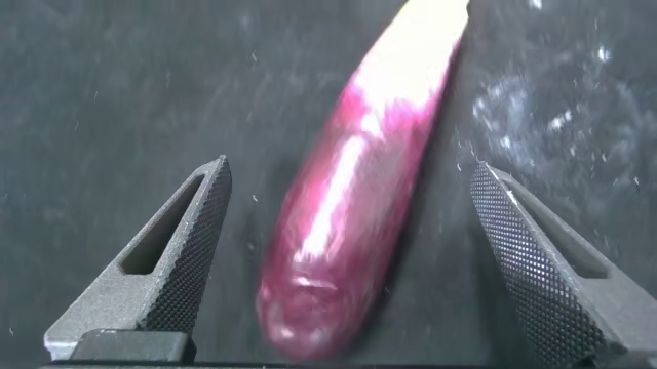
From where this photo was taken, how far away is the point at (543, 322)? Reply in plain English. The estimated depth of the point at (543, 322) from the camera is 8 cm.
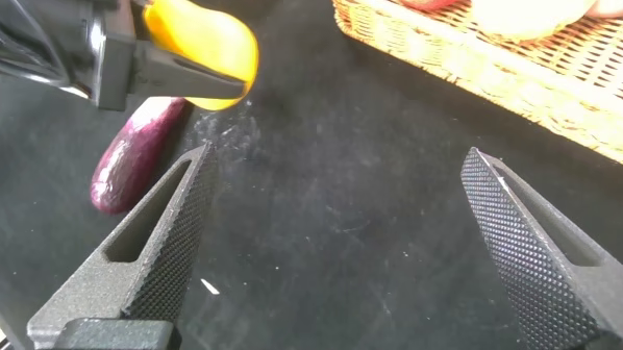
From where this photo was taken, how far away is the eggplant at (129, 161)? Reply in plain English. The estimated depth of the eggplant at (129, 161) from the camera is 33 cm.
